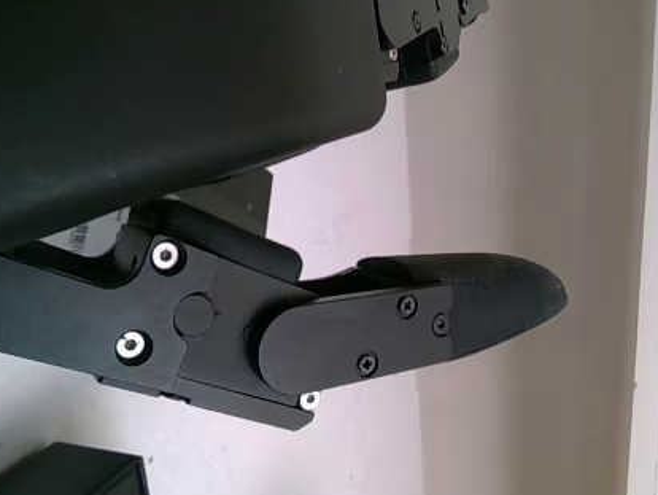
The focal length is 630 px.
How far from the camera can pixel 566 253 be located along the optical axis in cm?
43.8

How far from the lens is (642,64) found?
1.271 feet

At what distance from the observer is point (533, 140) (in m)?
0.43

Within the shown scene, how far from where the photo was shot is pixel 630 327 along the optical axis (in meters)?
0.43

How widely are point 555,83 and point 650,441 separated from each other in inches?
10.16

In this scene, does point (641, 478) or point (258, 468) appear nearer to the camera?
point (258, 468)

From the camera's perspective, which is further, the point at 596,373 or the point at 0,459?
the point at 596,373

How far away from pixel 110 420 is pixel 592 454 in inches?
15.21

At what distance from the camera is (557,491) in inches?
19.07

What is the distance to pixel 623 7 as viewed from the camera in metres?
0.39

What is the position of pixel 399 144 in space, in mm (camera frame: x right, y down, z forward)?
(52, -76, 460)

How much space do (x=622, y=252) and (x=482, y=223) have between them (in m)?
0.10

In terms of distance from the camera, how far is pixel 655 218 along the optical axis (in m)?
0.40

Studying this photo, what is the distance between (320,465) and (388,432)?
0.11 metres

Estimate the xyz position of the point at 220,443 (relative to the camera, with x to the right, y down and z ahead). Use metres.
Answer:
(-0.047, 0.084, 0.266)

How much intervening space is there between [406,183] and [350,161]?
0.335ft

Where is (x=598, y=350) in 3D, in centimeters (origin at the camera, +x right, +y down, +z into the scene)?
(19.3, 7.4, 44.4)

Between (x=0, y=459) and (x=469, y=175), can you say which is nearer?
(x=0, y=459)

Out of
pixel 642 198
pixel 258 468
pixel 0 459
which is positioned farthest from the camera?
pixel 642 198

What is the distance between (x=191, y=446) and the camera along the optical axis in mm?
248

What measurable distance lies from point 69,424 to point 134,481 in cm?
3.2

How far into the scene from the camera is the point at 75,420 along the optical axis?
7.64 inches

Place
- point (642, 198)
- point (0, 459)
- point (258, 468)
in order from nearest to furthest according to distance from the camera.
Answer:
point (0, 459)
point (258, 468)
point (642, 198)
